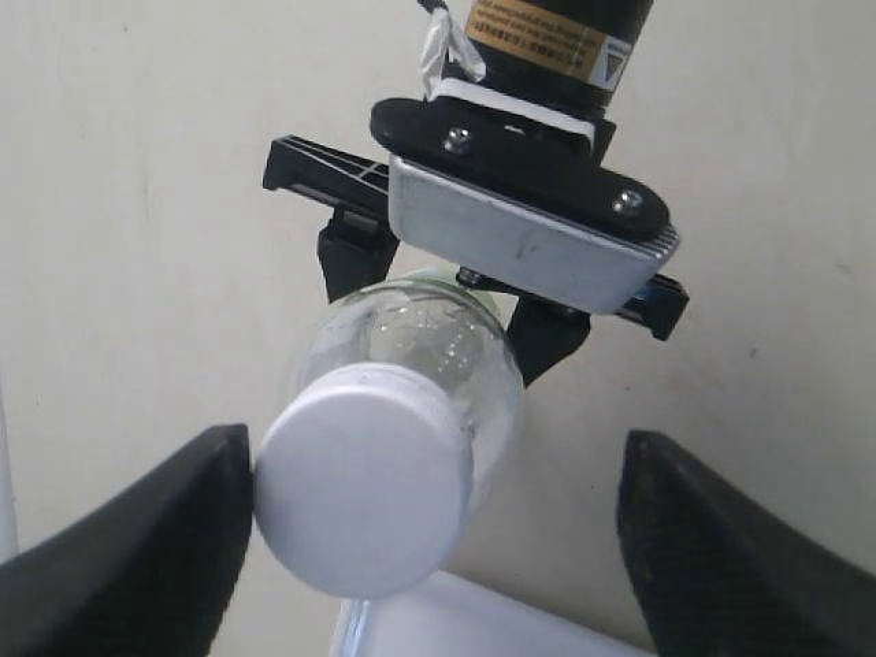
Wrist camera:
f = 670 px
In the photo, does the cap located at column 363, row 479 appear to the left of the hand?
Yep.
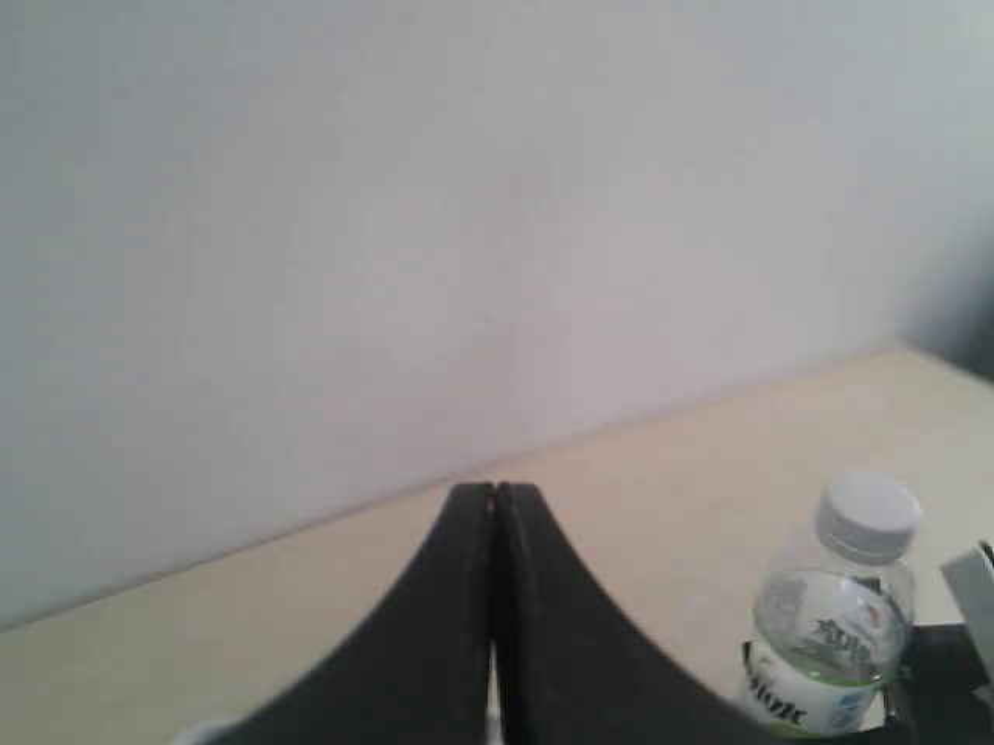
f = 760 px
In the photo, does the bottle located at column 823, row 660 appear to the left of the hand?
Nope.
